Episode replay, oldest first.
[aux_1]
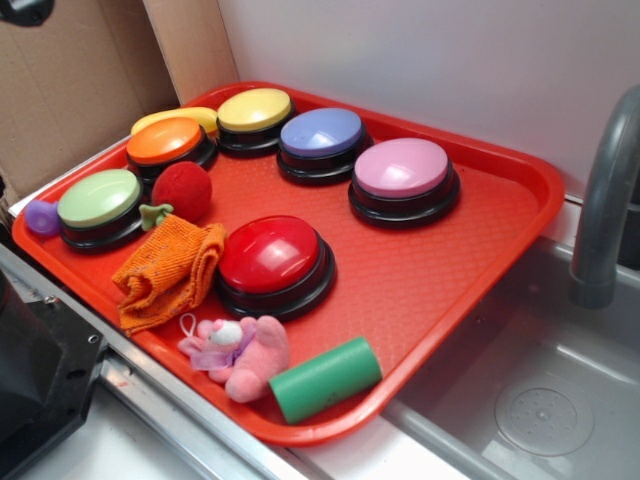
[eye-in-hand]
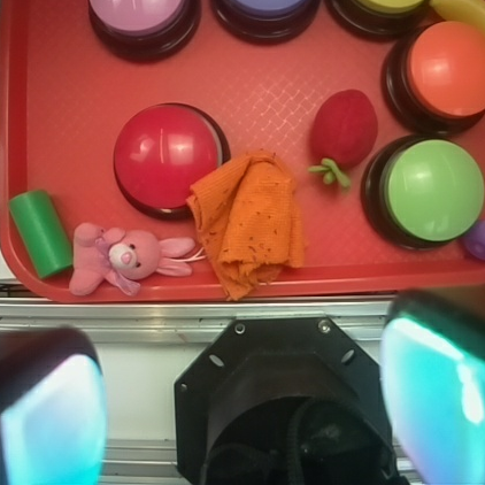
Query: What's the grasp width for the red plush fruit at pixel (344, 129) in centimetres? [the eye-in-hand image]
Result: 4.3 centimetres.
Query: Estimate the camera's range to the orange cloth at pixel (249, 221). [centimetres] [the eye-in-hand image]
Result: 24.4 centimetres.
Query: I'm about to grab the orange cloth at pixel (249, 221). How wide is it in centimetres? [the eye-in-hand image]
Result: 7.1 centimetres.
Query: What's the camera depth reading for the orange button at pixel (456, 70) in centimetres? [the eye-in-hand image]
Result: 25.6 centimetres.
